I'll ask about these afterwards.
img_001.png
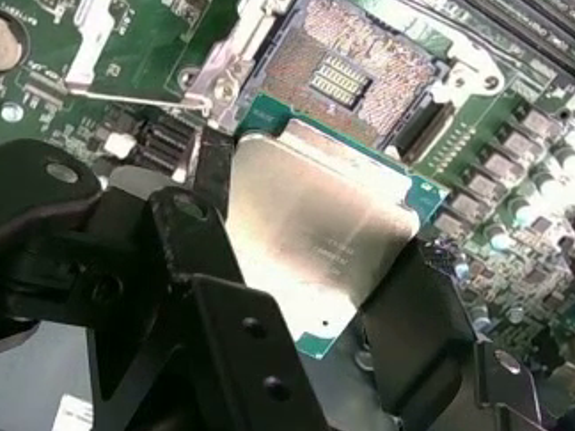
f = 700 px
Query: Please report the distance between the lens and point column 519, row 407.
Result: approximately 10.9 centimeters
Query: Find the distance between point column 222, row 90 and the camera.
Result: approximately 25.5 centimeters
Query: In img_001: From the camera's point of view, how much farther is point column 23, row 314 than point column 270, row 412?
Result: approximately 2.7 centimeters
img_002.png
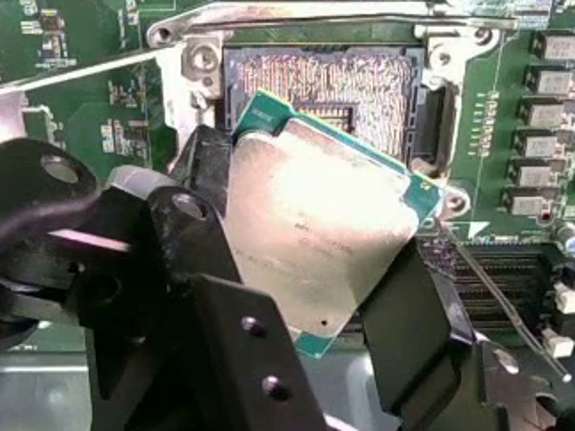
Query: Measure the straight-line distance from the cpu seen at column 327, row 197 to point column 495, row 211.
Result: approximately 11.6 centimeters
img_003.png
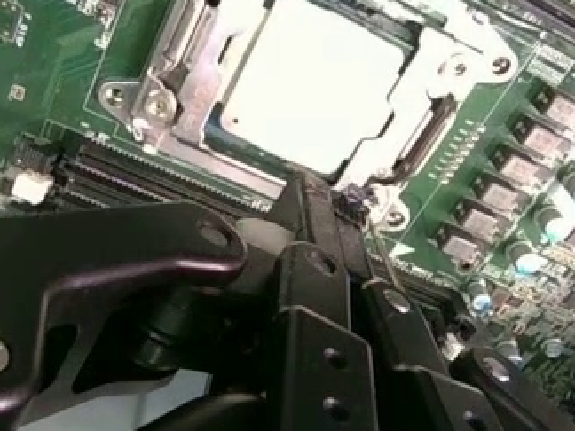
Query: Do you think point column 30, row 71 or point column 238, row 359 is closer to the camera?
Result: point column 238, row 359
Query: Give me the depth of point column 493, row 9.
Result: approximately 19.2 centimeters
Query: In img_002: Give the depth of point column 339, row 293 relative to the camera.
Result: approximately 15.4 centimeters
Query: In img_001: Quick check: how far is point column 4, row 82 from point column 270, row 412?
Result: approximately 22.3 centimeters
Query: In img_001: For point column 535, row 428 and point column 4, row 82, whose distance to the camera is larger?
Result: point column 4, row 82
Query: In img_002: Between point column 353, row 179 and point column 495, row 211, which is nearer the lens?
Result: point column 353, row 179
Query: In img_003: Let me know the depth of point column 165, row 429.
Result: approximately 7.7 centimeters
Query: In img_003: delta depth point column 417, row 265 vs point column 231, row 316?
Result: approximately 12.6 centimeters
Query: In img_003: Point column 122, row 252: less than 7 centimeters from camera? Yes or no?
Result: no
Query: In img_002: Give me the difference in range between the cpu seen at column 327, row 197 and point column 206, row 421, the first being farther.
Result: approximately 6.8 centimeters
